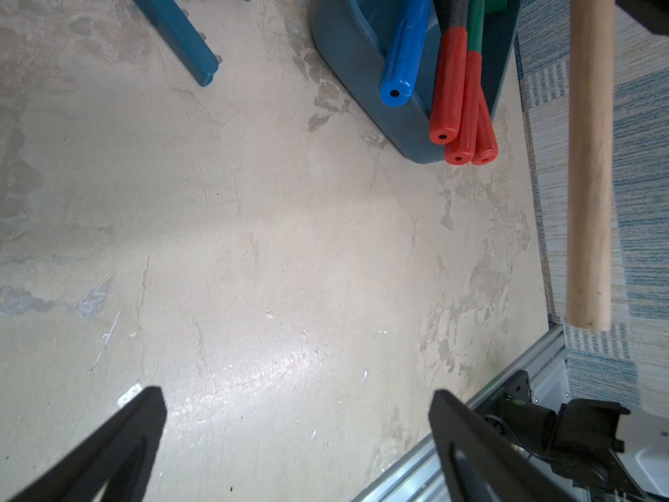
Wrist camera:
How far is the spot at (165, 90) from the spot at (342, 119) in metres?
About 0.179 meters
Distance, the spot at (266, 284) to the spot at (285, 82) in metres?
About 0.184 meters
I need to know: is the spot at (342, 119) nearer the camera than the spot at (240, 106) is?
Nope
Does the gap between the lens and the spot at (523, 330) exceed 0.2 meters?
Yep
